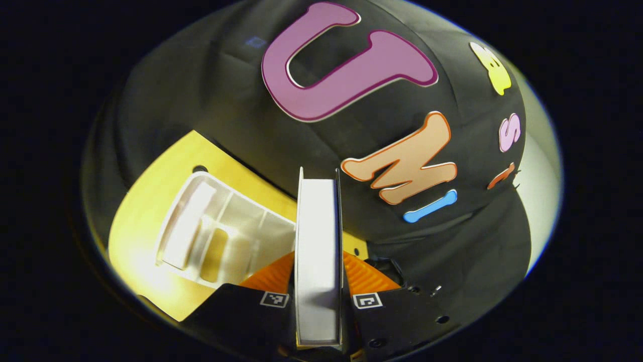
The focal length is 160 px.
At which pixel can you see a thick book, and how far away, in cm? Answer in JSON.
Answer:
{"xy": [316, 236], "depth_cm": 12.4}

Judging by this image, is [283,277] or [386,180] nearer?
[283,277]

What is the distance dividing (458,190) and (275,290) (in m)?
0.73

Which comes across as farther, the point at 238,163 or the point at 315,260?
the point at 238,163

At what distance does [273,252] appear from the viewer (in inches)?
14.72

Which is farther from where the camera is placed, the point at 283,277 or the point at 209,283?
the point at 209,283

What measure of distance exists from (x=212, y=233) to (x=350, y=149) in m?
0.45

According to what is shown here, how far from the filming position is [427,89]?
0.24 metres

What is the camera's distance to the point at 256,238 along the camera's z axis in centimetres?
41.1

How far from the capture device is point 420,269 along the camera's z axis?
730 mm

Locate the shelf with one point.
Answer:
(150, 296)

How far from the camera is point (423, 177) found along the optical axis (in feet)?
1.42

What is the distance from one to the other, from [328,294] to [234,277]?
0.39 m

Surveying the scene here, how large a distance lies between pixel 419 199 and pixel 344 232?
0.45 m

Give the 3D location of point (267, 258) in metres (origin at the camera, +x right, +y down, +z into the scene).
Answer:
(-0.146, 0.225, 0.373)

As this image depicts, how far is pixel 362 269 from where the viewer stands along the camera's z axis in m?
0.11

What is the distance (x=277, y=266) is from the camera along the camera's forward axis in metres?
0.11

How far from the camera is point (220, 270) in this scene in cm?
30.5

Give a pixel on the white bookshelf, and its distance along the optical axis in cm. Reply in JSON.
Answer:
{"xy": [221, 242], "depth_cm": 35.3}

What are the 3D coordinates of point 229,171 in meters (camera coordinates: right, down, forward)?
(-0.322, -0.052, 0.493)
